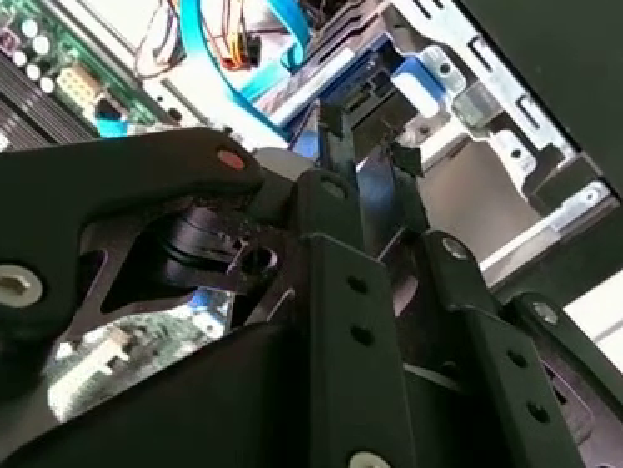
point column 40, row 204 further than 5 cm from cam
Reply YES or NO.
YES.
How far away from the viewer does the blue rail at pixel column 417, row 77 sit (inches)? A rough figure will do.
8 in.
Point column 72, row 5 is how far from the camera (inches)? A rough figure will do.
14 in.
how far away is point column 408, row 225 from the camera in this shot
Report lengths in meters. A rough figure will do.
0.13 m.
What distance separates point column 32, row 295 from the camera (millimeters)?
69 mm.
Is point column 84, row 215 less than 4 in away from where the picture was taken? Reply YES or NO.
YES.
